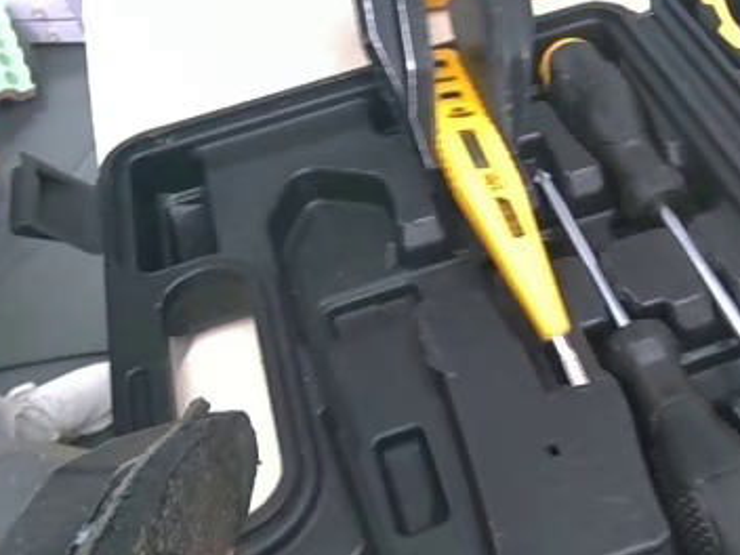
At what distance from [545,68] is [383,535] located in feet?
0.55

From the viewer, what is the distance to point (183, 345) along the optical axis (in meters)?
0.25

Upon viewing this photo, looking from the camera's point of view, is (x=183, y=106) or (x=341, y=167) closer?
(x=341, y=167)

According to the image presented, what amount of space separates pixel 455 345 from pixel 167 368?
0.255 feet

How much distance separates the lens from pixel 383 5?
244mm

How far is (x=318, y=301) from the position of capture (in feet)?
0.83

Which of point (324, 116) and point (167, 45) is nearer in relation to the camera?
point (324, 116)

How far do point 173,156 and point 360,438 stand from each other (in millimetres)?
131

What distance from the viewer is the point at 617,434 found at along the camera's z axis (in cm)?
19.1

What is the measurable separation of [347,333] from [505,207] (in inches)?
2.32

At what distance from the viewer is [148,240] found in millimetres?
272

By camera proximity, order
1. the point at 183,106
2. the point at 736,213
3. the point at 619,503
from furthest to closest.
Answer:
1. the point at 183,106
2. the point at 736,213
3. the point at 619,503

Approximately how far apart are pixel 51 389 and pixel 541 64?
97.5 centimetres

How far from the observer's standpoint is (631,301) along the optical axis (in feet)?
0.71

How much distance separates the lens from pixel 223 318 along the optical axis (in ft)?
0.85

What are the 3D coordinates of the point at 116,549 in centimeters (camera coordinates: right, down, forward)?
(-2.0, 2.1, 6.5)

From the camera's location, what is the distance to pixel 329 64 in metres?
0.34

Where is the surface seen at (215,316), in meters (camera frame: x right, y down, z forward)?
(-0.046, 0.012, 0.257)

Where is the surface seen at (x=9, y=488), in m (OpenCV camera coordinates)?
(-0.162, 0.096, 0.390)

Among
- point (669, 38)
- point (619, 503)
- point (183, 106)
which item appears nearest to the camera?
point (619, 503)

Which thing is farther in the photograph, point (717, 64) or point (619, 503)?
point (717, 64)

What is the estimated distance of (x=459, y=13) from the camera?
0.930 feet

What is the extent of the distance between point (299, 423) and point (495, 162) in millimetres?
95
